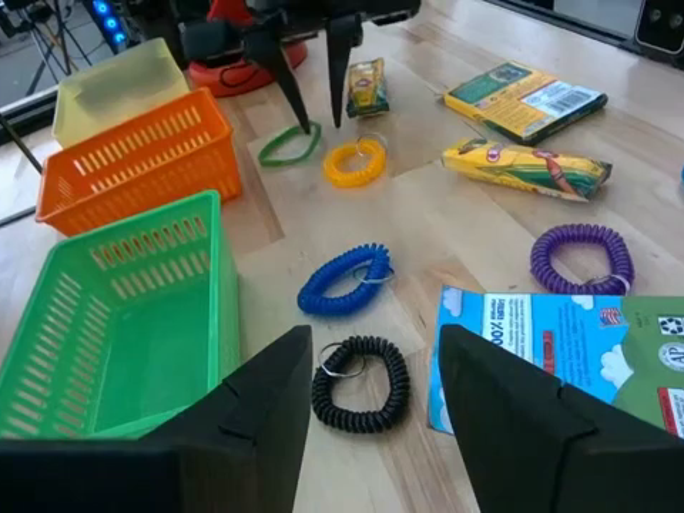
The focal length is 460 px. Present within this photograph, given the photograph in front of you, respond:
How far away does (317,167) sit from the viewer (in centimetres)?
37.7

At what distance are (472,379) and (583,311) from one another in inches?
5.26

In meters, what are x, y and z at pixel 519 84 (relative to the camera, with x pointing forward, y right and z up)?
(0.366, 0.140, 0.136)

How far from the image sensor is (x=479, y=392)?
3.31 inches

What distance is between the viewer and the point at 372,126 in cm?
40.0

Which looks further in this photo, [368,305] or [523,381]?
[368,305]

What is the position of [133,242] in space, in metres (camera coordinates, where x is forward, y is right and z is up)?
(0.289, -0.132, 0.009)

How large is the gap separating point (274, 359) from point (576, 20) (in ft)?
1.610

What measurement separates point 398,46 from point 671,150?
0.309m

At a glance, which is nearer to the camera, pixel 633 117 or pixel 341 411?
pixel 341 411

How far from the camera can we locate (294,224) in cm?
33.1

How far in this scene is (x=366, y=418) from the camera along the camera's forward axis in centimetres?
20.6

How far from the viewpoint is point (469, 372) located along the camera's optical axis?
0.289 ft

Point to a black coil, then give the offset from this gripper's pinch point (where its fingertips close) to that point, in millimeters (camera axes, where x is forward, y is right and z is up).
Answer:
(361, 384), offset (117, 1, -43)

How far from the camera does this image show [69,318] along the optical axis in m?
0.270

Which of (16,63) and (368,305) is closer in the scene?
(368,305)

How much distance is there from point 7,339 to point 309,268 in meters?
0.225

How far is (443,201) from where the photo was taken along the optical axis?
0.308m
